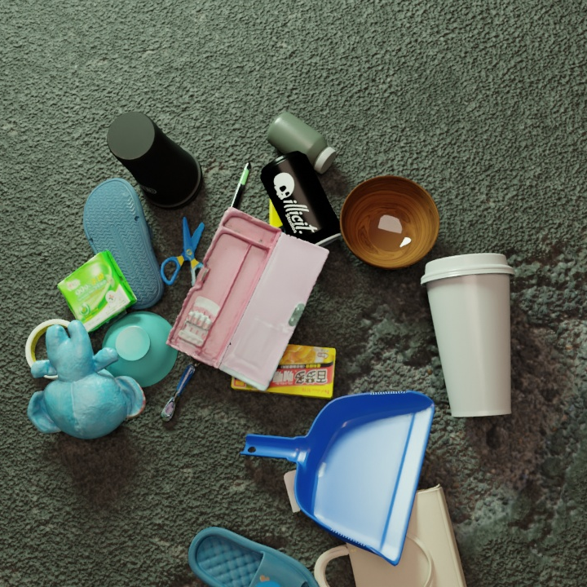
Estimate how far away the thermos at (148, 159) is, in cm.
113.8
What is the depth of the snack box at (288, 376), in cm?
112.8
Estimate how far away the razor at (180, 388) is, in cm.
114.3
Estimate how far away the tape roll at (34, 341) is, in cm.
117.6
